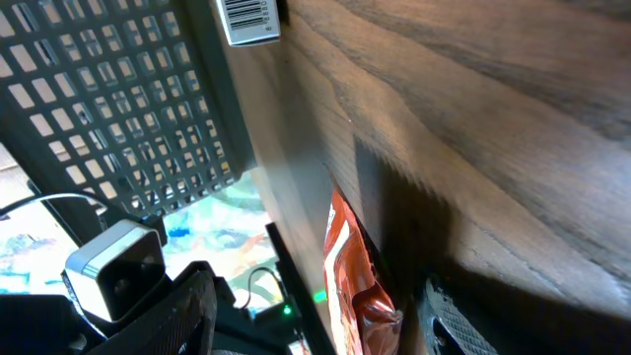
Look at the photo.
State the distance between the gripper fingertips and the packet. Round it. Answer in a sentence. The straight-line distance between the gripper tips and the packet is 2 cm.
